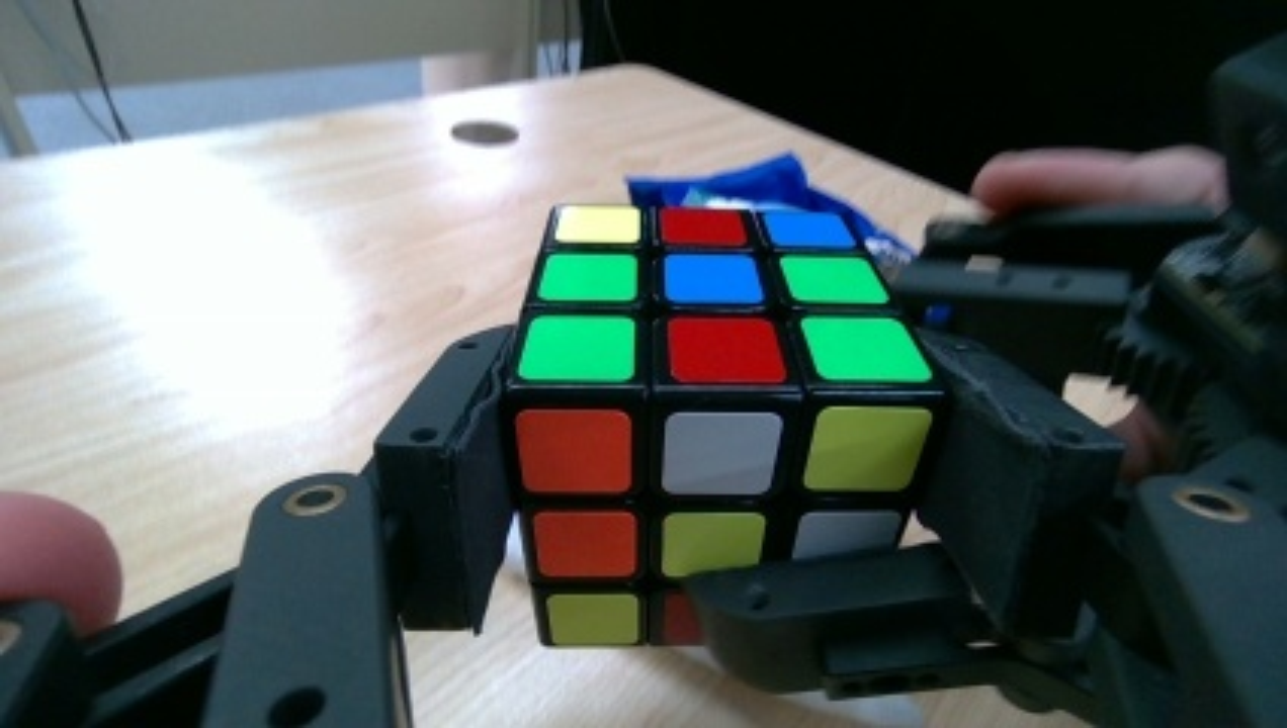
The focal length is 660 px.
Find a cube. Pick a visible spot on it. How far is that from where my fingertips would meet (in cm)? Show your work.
Where the fingertips would meet: at (701, 375), depth ≈ 11.2 cm
Cube: at (723, 441), depth ≈ 8.1 cm
Forward = object depth − fingertip depth = 8.1 − 11.2 = -3.1 cm
Right of the fingertips ≈ 0.0 cm
Down from the fingertips ≈ 0.8 cm
Straight-line distance = √(forward² + right² + down²) = √((-3.1)² + 0.0² + 0.8²) = 3.2 cm
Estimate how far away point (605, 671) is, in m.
0.19
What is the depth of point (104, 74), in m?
1.20
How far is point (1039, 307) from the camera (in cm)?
12.9
